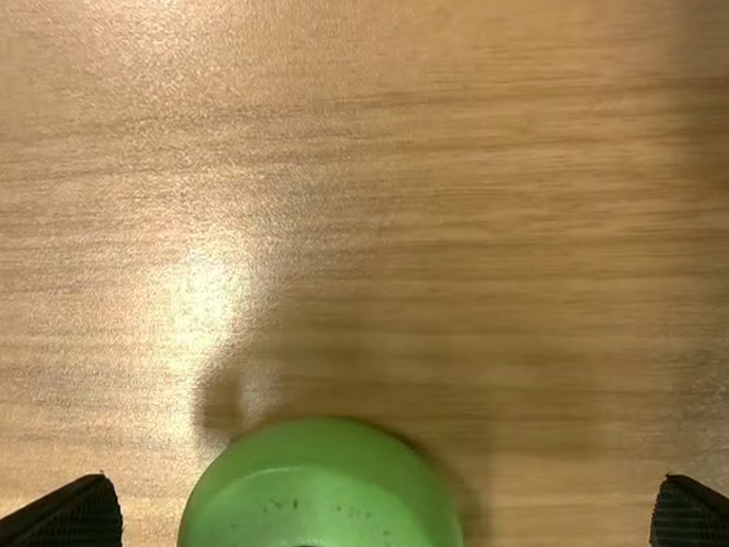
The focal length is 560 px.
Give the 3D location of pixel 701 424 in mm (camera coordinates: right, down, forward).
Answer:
(63, 28, 101)

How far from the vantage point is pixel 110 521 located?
9.2 centimetres

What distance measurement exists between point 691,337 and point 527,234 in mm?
35

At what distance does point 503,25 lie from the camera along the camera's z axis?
0.093 meters

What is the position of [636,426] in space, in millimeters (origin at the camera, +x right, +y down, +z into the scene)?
(52, 29, 102)

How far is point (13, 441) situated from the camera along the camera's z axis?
0.122 metres

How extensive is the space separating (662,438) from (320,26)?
0.098m

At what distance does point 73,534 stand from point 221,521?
2.3 centimetres

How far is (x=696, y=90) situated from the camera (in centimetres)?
9.0

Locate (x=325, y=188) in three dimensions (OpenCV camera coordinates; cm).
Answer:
(-0.7, -1.5, 10.2)

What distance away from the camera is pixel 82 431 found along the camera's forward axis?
0.119 m

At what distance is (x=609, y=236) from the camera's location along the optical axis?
97 mm

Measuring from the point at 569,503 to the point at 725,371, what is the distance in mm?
39

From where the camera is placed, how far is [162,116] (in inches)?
4.08

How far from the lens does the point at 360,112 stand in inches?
3.88

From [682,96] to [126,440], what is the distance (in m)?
0.125

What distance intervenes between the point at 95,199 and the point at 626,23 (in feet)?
0.327

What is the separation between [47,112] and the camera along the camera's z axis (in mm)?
106
